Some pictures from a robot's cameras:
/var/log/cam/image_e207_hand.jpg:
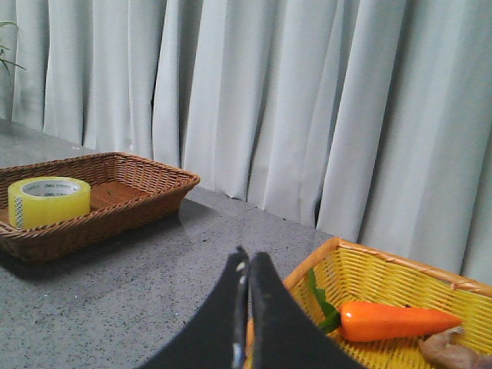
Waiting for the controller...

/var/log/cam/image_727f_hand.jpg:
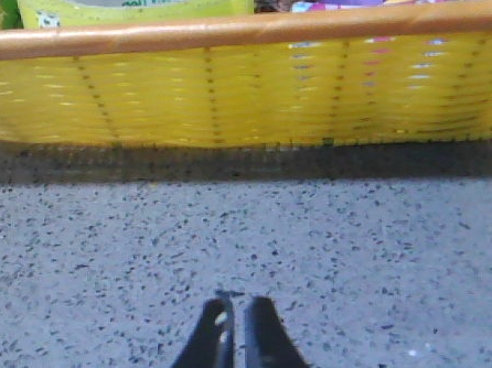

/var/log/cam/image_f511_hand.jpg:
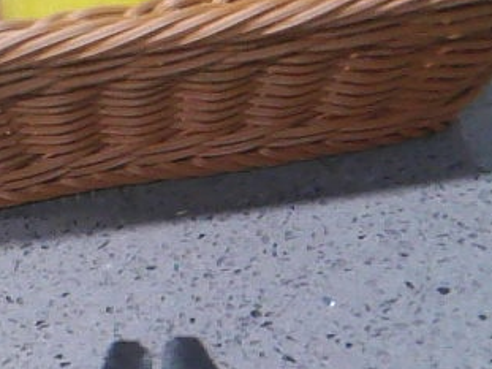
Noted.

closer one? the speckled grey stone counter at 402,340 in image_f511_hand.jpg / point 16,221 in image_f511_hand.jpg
The speckled grey stone counter at 402,340 in image_f511_hand.jpg
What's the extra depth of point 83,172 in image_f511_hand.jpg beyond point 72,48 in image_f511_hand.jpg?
0.051 m
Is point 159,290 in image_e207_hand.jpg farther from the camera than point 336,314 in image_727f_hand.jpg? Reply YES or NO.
YES
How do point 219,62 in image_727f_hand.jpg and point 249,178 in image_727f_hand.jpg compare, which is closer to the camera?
Point 219,62 in image_727f_hand.jpg
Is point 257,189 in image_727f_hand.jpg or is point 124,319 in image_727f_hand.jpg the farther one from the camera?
Point 257,189 in image_727f_hand.jpg
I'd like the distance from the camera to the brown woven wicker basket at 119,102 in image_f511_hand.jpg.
0.205 m
